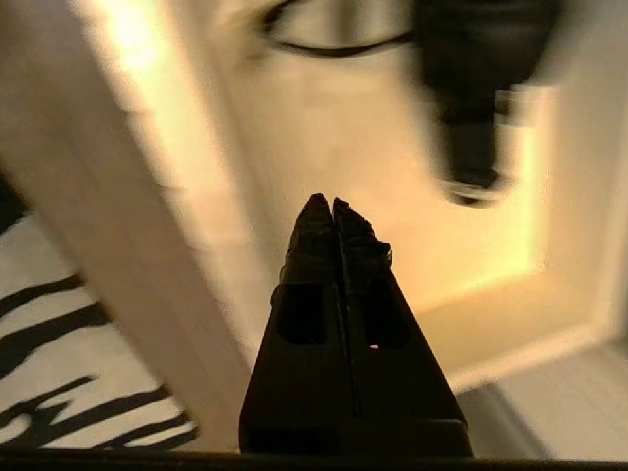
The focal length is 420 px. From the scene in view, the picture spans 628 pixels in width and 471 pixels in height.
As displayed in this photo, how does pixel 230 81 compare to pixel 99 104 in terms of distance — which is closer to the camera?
pixel 230 81

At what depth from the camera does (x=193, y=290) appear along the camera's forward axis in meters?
0.61

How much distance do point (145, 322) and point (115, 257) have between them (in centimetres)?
11.9

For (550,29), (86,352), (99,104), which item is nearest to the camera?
(550,29)

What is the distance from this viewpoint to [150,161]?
0.50 meters

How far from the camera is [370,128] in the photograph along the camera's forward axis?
0.24m

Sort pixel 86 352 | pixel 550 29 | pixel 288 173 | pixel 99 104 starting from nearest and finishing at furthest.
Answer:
pixel 550 29 < pixel 288 173 < pixel 99 104 < pixel 86 352

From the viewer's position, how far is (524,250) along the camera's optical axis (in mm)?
318

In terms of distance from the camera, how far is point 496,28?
17.5 cm

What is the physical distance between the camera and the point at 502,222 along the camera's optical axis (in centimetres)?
29.9

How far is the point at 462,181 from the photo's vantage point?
246mm

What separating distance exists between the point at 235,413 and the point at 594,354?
0.61 m

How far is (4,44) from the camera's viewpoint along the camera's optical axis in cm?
40.7

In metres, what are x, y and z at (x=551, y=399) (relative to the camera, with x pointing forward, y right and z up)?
(0.373, 0.205, -0.142)

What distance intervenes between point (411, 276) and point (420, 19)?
0.562 feet

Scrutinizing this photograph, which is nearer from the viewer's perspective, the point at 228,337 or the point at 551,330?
the point at 551,330

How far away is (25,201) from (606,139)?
562 mm

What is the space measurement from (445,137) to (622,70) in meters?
0.09

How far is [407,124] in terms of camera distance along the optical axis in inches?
9.56

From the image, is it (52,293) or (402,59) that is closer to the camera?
(402,59)

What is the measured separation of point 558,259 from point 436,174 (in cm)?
12.6

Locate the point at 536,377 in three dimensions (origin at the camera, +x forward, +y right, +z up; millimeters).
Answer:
(380, 196, -125)

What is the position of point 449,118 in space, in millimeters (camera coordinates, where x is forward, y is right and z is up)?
(223, 70, 61)
